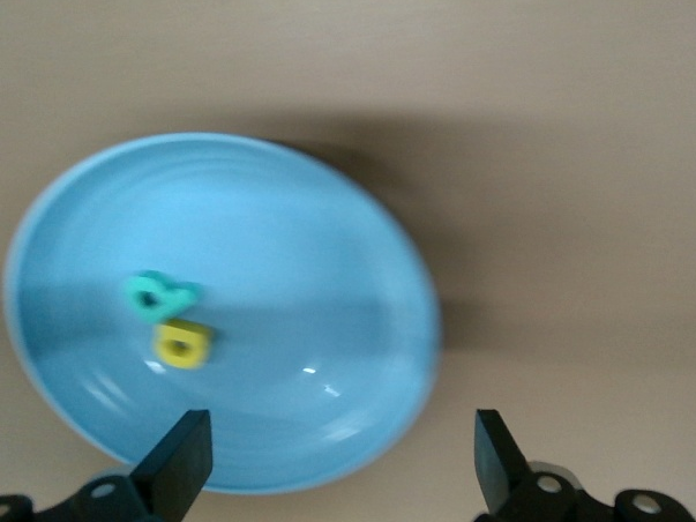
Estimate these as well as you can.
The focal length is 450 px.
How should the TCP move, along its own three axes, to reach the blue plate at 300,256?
0.024 metres left, then 0.054 metres up, then 0.056 metres forward

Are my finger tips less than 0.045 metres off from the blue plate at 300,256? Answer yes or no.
No

